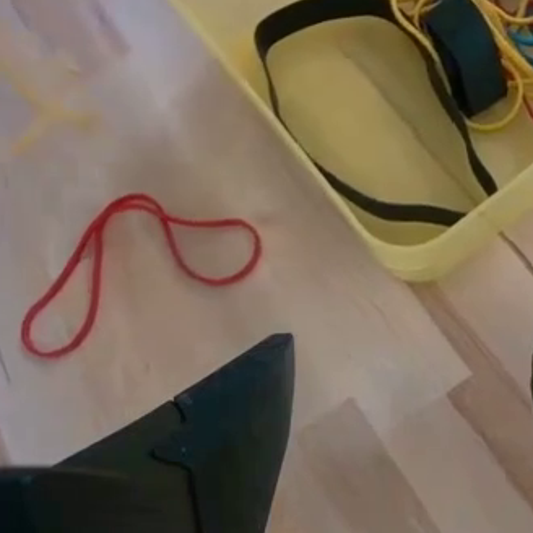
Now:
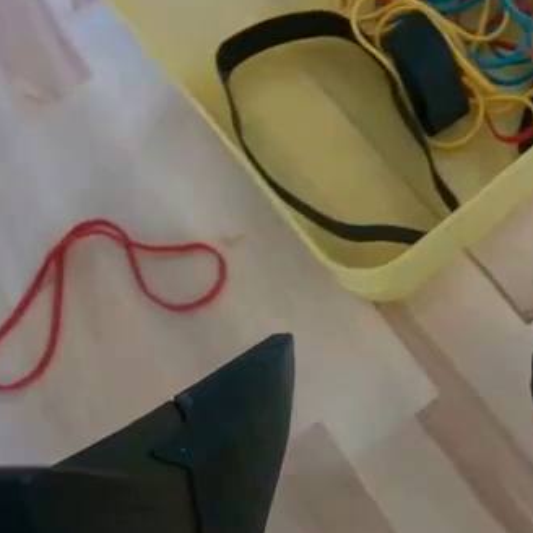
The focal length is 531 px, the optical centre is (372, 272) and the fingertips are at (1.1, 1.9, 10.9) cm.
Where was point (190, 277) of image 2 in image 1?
[226, 253]
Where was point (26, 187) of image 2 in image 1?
[67, 161]
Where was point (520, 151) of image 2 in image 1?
out of view
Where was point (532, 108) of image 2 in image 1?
out of view
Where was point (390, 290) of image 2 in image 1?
[425, 270]
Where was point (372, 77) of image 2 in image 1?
[411, 57]
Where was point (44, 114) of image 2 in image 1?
[84, 88]
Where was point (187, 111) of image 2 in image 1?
[227, 88]
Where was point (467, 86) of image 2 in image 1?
[506, 68]
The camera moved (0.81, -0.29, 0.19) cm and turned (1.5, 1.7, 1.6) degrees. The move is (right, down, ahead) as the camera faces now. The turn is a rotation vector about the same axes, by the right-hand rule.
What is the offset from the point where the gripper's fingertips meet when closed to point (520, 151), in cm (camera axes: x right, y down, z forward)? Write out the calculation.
Match in image 1: out of view, so can't triangulate
Depth by eye ≈ 22.9 cm
Right of the camera = (x - centre x) * depth / focal length = (520 - 372) * 22.9 / 531 = 6.4 cm
Down from the camera = (y - centre y) * depth / focal length = (151 - 272) * 22.9 / 531 = -5.2 cm
Offset = (right, down, depth) - fingertips = (6.4, -5.2, 22.9) - (1.1, 1.9, 10.9) = (5.3, -7.1, 12.0) cm
Would the fingertips close on that exact spot? no
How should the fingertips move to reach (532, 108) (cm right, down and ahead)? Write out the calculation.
Match in image 1: out of view, so can't triangulate
Depth by eye ≈ 22.0 cm
Right of the camera = (x - centre x) * depth / focal length = (532 - 372) * 22.0 / 531 = 6.6 cm
Down from the camera = (y - centre y) * depth / focal length = (108 - 272) * 22.0 / 531 = -6.8 cm
Offset = (right, down, depth) - fingertips = (6.6, -6.8, 22.0) - (1.1, 1.9, 10.9) = (5.5, -8.7, 11.1) cm
Would the fingertips close on that exact spot? no
